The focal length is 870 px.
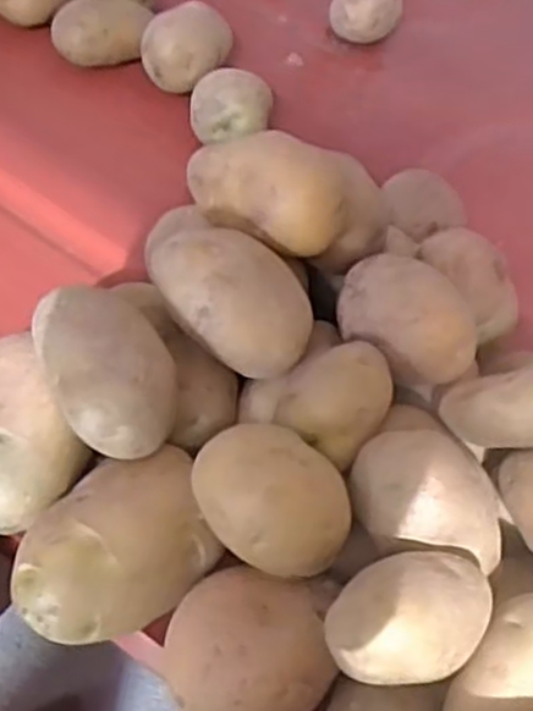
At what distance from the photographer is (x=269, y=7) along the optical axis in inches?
25.86

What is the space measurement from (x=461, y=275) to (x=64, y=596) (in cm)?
22.8

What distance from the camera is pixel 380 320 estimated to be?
0.38m

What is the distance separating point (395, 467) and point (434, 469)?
14 mm

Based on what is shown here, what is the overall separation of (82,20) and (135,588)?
1.244 feet

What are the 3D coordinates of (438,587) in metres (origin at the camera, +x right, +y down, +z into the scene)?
(0.058, 0.079, 0.294)

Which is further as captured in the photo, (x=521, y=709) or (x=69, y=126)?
(x=69, y=126)

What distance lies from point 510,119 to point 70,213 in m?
0.34

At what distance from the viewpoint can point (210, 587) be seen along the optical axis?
326 millimetres

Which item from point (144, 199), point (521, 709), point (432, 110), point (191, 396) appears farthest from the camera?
point (432, 110)

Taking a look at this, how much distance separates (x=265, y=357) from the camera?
36.7 cm

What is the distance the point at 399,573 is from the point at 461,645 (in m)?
0.03

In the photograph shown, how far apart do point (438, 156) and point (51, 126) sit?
0.834 feet

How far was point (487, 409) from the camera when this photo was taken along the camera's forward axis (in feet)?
1.18

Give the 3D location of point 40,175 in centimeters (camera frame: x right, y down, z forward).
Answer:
(-12.8, -10.2, 49.5)

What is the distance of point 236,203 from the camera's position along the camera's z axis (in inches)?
15.48

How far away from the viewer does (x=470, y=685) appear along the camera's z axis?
29.2cm

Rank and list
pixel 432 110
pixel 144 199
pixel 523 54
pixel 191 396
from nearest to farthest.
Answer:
pixel 191 396, pixel 144 199, pixel 432 110, pixel 523 54

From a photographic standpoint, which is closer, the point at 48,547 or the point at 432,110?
the point at 48,547

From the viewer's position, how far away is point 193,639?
312mm

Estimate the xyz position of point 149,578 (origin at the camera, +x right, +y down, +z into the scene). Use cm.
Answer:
(-4.3, 8.1, 31.6)

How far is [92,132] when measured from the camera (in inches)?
20.53

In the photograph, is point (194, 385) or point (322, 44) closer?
point (194, 385)
